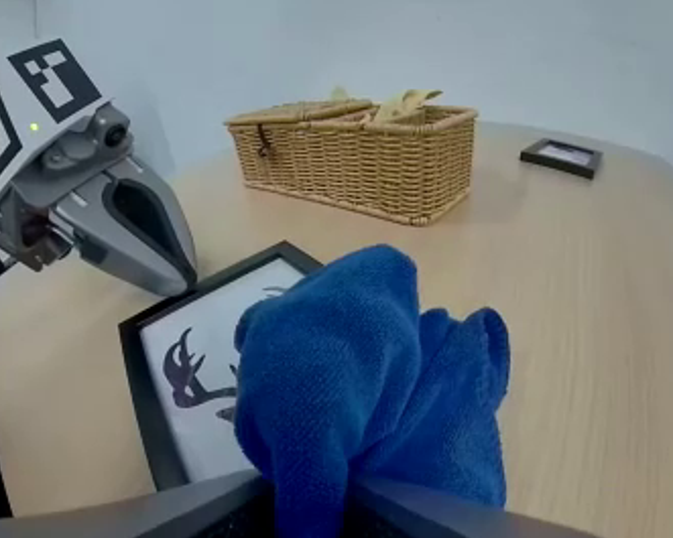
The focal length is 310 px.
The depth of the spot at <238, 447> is 118 millimeters.
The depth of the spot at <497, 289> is 205 millimeters.
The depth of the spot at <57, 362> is 187 millimeters.
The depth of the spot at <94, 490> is 103 millimeters.
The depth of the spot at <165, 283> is 198 millimeters.
